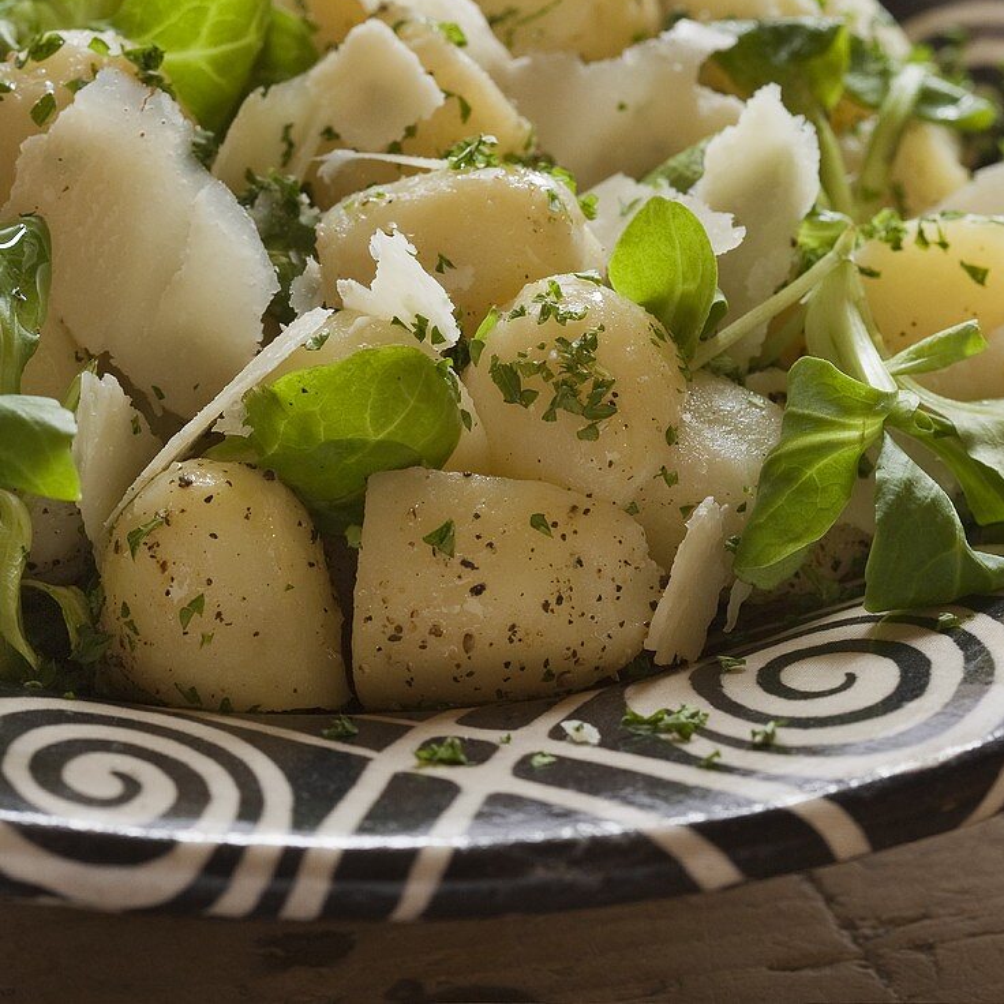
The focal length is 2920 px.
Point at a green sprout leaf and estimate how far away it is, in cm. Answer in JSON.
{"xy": [355, 420], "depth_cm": 38.3}
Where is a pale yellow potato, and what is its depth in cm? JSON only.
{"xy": [493, 592], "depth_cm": 38.3}
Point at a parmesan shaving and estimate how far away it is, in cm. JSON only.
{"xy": [624, 101], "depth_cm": 44.9}
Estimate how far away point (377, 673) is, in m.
0.39
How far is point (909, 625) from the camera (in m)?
0.39
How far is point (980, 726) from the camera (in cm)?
35.7
